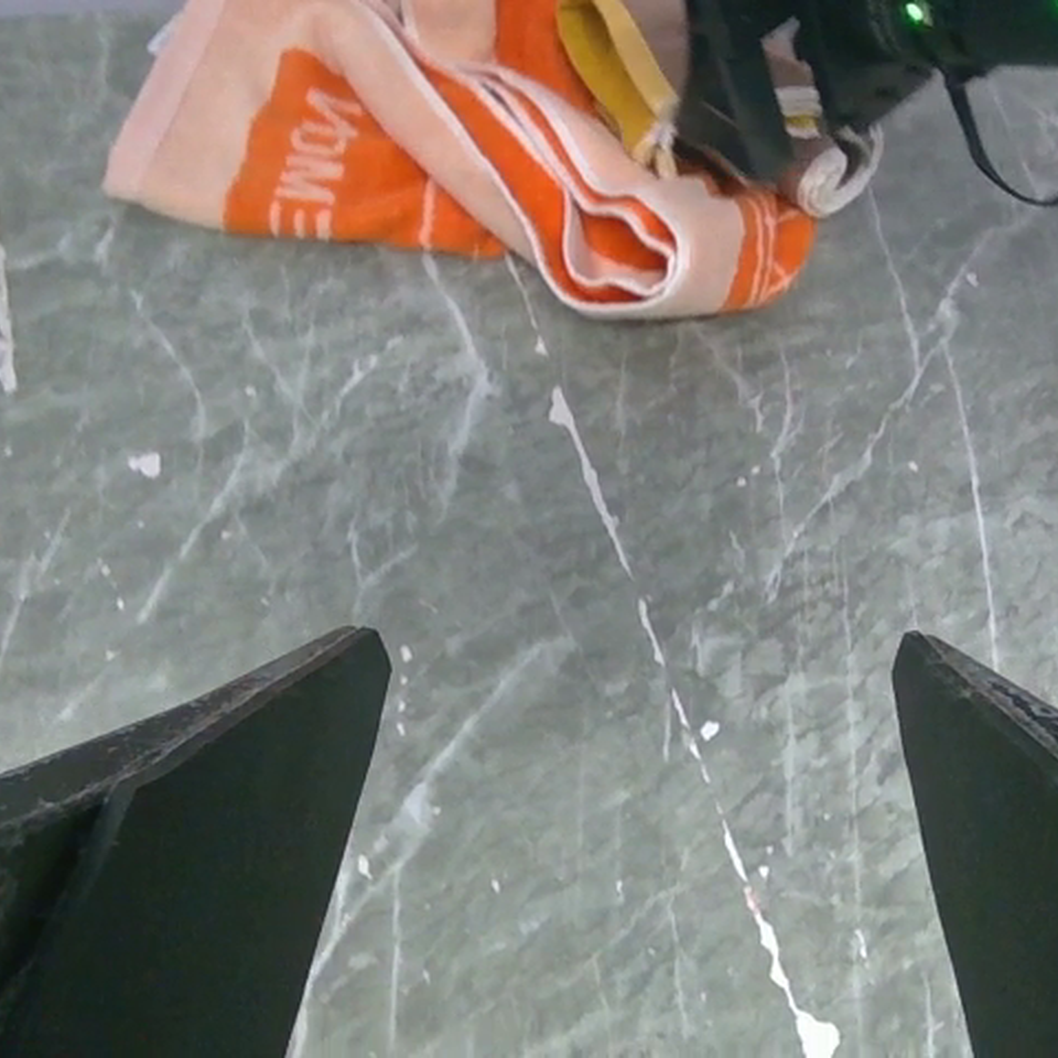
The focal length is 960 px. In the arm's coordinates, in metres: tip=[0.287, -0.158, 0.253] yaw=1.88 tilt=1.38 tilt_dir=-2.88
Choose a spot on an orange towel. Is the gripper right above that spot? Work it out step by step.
Orange towel: pixel (386, 122)
Going straight down, the gripper lands at: (510, 871)
Error right in the picture: about -0.093 m
Error up in the picture: about 0.338 m
Picture right, in the arm's axes = (cos(yaw), sin(yaw)) = (cos(1.88), sin(1.88)) = (-0.304, 0.953)
Picture up, in the arm's axes = (-sin(yaw), cos(yaw)) = (-0.953, -0.304)
Move = error right * picture right + error up * picture up = -0.093 * (-0.304, 0.953) + 0.338 * (-0.953, -0.304) = (-0.294, -0.191) m
New position = tip + move = (0.287, -0.158) + (-0.294, -0.191) = (-0.007, -0.349) m
Length of the move = sqrt((-0.294)^2 + (-0.191)^2) = 0.351 m
Lined up (within 0.02 m)? 0.351 >= 0.02, so no
